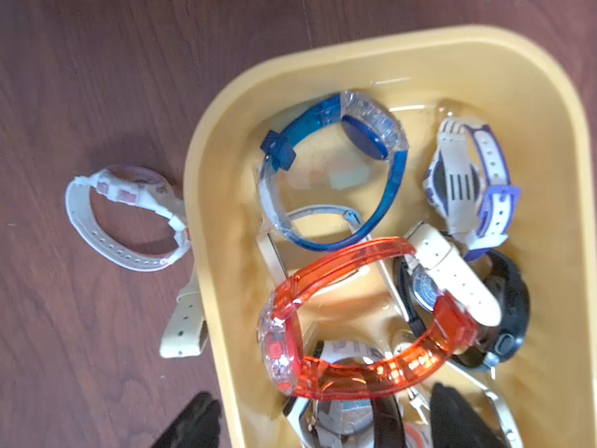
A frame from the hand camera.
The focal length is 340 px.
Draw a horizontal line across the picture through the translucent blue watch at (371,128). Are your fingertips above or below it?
below
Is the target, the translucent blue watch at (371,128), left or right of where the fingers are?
right
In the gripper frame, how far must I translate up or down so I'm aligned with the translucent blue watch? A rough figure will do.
0.04 meters up
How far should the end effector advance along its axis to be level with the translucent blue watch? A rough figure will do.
around 0.10 meters
